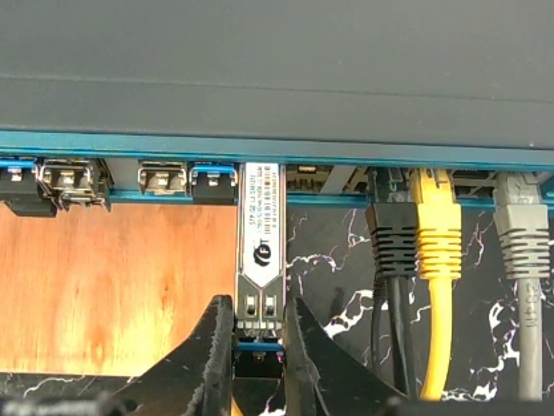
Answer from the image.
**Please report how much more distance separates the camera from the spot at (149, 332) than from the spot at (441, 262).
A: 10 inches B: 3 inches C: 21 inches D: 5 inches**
A

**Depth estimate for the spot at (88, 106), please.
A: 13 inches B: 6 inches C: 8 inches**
B

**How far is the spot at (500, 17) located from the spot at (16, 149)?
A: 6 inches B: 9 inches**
A

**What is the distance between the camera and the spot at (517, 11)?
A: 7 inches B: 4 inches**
A

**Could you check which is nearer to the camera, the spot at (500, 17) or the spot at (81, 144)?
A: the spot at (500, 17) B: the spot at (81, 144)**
B

